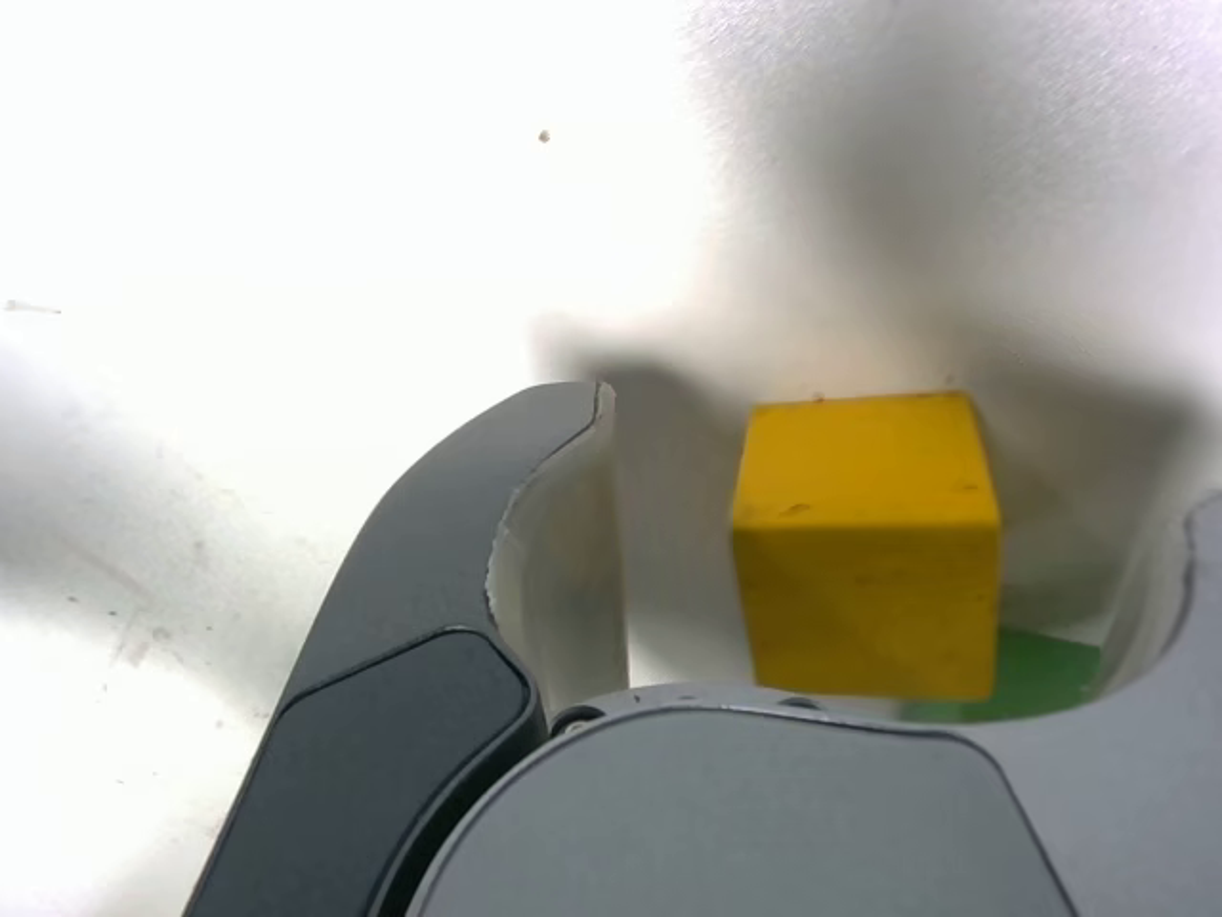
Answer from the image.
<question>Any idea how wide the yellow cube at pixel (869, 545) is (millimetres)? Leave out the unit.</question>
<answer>40</answer>
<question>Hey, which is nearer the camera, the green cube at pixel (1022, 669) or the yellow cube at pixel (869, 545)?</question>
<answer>yellow cube</answer>
